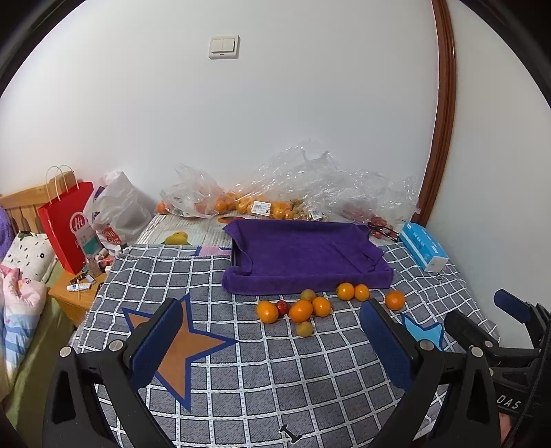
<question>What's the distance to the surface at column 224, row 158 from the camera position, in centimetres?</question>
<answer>61.7</answer>
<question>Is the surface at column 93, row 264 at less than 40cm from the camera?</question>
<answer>Nope</answer>
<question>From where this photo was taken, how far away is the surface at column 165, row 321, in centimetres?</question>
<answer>8.4</answer>
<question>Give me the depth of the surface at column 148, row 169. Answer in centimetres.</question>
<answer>60.7</answer>
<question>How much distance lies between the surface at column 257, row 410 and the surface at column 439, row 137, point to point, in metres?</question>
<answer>0.945</answer>
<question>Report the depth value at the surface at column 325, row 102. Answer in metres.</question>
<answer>0.533</answer>
